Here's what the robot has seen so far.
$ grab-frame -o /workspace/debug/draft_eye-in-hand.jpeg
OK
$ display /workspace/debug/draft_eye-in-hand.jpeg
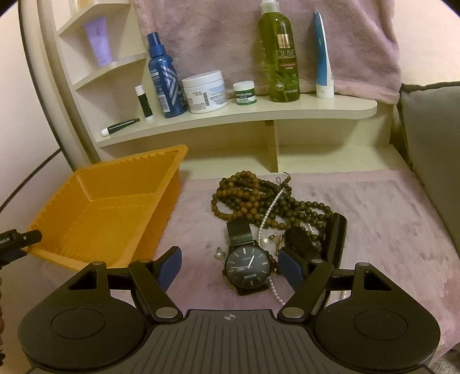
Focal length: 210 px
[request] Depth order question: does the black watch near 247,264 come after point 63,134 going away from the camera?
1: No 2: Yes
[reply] 1: No
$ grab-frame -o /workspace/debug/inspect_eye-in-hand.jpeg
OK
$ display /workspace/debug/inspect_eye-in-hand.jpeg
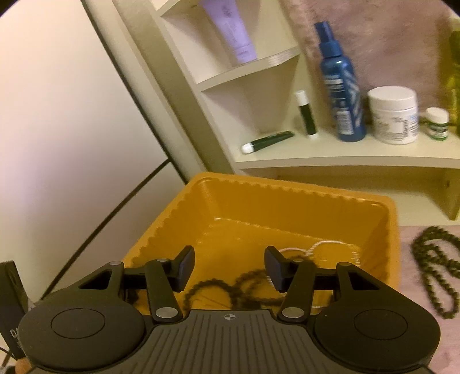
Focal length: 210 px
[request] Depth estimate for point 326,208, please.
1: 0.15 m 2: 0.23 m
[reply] 2: 0.23 m
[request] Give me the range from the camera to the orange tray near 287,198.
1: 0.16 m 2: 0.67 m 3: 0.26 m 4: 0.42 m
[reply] 3: 0.26 m
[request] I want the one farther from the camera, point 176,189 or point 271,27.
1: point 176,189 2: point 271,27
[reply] 1: point 176,189
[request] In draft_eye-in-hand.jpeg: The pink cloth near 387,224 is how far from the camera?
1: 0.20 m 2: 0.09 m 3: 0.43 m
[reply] 1: 0.20 m
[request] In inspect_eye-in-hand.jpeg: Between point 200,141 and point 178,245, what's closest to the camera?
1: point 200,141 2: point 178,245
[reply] 2: point 178,245
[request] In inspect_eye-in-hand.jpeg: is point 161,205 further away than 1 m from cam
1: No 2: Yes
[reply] 1: No
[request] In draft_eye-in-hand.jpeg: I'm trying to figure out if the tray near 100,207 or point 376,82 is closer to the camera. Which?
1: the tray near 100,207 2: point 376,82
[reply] 2: point 376,82
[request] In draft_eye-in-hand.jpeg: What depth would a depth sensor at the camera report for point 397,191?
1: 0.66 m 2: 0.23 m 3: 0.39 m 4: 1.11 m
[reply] 2: 0.23 m
